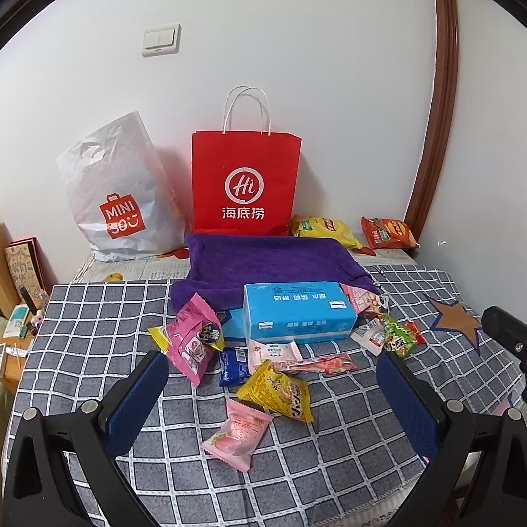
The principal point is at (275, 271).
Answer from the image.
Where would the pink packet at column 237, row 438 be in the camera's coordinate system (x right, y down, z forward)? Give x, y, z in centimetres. (-3.6, 16.1, 21.9)
